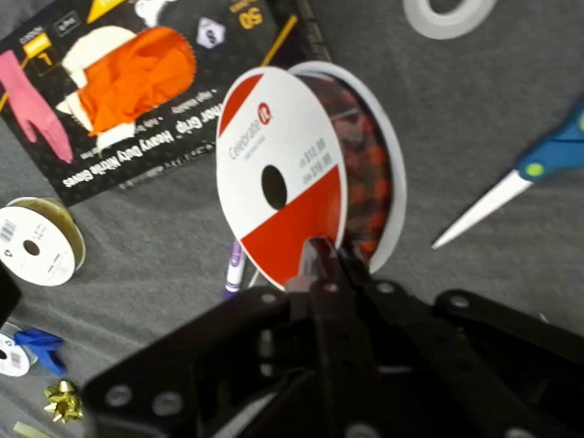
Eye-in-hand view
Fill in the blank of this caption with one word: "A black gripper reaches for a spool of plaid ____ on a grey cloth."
Ribbon

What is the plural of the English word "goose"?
Geese

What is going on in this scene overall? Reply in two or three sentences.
A black gripper is at a large red-and-white spool of plaid ribbon above a dark grey fabric surface. Around it are craft supplies such as smaller spools, a purple and white marker, blue-handled scissors and a shiny gold bow. A black package of heavy duty nitrile gloves lies at the top left.

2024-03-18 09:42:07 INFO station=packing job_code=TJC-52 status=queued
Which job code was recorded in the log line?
TJC-52

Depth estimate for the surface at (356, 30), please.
32.4cm

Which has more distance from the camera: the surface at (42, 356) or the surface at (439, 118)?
The surface at (42, 356)

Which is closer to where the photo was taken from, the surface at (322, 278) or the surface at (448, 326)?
The surface at (448, 326)

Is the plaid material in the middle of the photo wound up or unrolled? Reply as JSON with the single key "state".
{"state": "wound up"}

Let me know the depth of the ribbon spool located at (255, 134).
19.7cm

